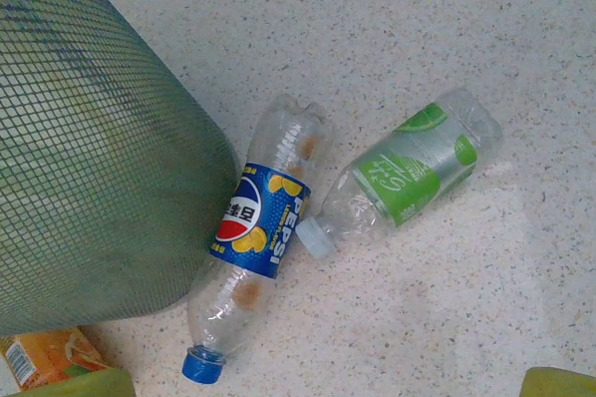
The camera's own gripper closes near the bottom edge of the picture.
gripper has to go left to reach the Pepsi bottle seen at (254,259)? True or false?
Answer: True
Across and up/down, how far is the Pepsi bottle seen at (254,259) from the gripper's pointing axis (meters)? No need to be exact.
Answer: Move the gripper 0.05 m left and 0.07 m down.
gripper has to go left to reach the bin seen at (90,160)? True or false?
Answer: True
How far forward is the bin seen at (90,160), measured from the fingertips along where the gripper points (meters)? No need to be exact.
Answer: Around 0.11 m forward.
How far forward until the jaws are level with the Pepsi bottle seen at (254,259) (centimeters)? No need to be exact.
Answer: About 18 cm along the axis.
